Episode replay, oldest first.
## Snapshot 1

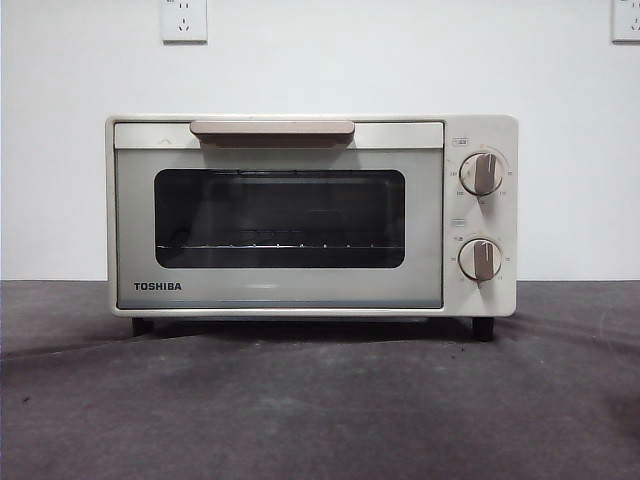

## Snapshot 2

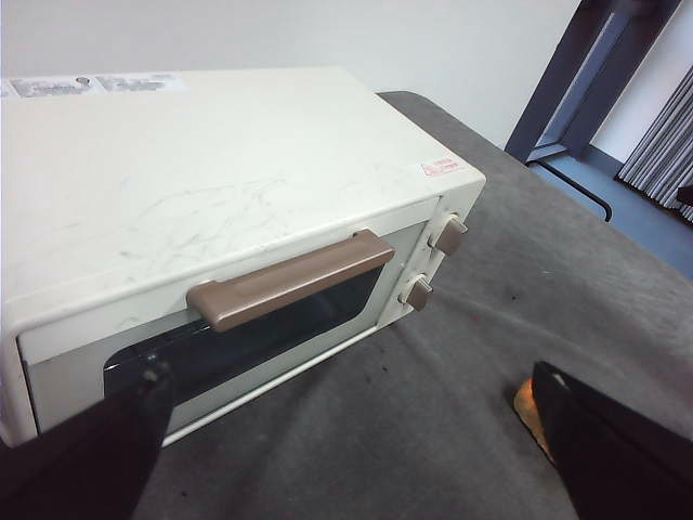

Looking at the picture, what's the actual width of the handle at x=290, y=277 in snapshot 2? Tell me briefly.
About 2.5 cm, judging by the image.
